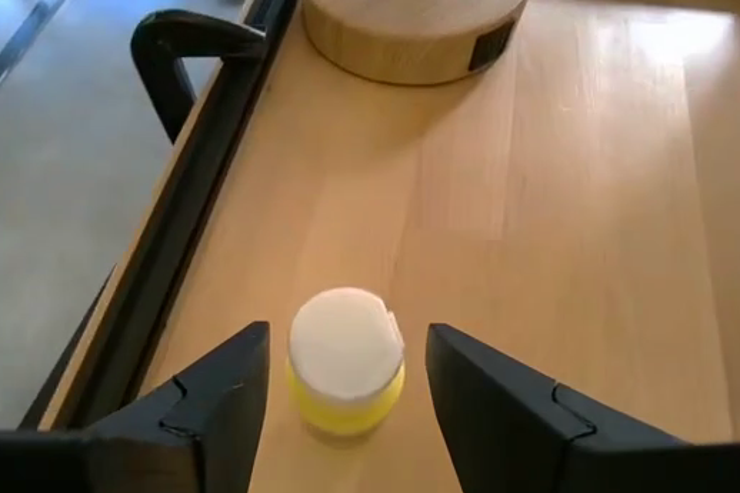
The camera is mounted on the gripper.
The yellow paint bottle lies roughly 0.5 centimetres from the fingertips.
